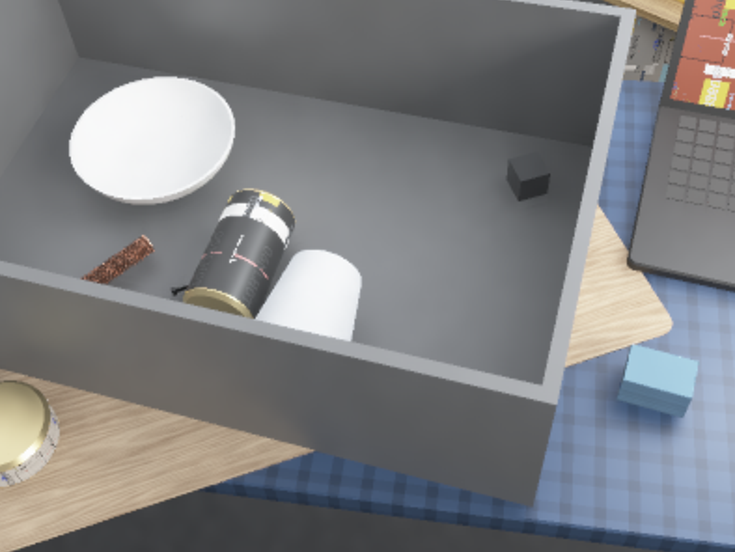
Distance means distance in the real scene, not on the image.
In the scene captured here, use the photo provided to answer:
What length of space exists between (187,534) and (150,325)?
2.962 feet

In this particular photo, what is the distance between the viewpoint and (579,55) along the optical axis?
3.018 feet

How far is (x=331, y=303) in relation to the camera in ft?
2.688

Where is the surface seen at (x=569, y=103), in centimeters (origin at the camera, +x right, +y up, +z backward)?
(19.5, 16.7, -97.1)

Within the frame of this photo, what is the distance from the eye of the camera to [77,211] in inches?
38.90

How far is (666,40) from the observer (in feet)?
6.198

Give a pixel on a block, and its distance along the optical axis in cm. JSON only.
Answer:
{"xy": [657, 381], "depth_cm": 81.9}

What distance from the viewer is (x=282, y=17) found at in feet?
3.229

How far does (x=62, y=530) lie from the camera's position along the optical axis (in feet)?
2.621

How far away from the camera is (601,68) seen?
925 mm

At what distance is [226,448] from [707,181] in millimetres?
516

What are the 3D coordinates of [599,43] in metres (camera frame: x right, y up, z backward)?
(0.208, 0.209, -0.903)

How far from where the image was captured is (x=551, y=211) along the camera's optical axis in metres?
0.964
